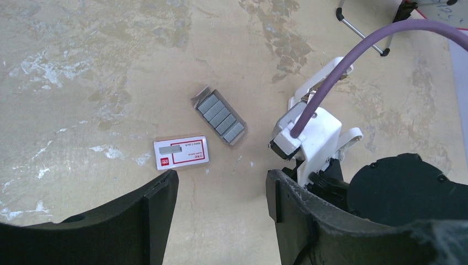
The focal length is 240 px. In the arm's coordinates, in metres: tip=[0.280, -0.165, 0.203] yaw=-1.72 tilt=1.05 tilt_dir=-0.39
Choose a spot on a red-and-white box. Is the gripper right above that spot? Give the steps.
Red-and-white box: pixel (181, 152)
Spot straight below the gripper: (176, 175)
Gap right in the image ≈ 0.003 m
Gap up in the image ≈ 0.030 m
Image right, in the arm's axes = (cos(yaw), sin(yaw)) = (cos(-1.72), sin(-1.72)) = (-0.149, -0.989)
Image up, in the arm's axes = (-sin(yaw), cos(yaw)) = (0.989, -0.149)
Move = gap right × image right + gap up × image up = 0.003 × (-0.149, -0.989) + 0.030 × (0.989, -0.149) = (0.029, -0.007) m
Target = tip + move = (0.280, -0.165) + (0.029, -0.007) = (0.309, -0.172) m
Length of the move = √(0.029² + (-0.007)²) = 0.030 m
Lined up (within 0.02 m)? 0.030 ≥ 0.02, so no
